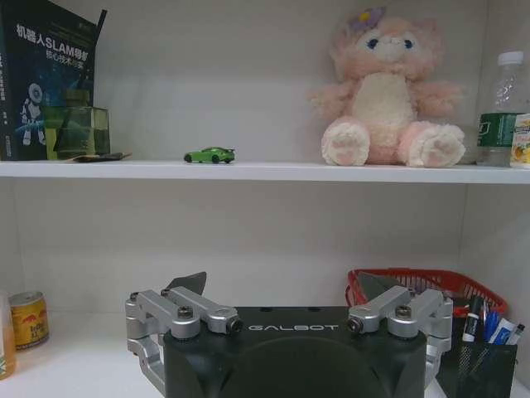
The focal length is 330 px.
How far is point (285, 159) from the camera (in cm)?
66.7
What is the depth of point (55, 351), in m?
0.592
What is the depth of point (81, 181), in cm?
67.9
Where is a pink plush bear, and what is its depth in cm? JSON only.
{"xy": [389, 92], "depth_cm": 52.6}
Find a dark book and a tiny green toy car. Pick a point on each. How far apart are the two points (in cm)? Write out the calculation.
Dark book: pixel (45, 79), depth: about 53.3 cm
Tiny green toy car: pixel (209, 154), depth: about 48.9 cm
Gap in the image plane: about 30.9 cm
Depth gap = 53.3 - 48.9 = 4.4 cm
Distance = sqrt(gap in the image plane^2 + depth gap^2) = sqrt(30.9^2 + 4.4^2) = 31.2 cm
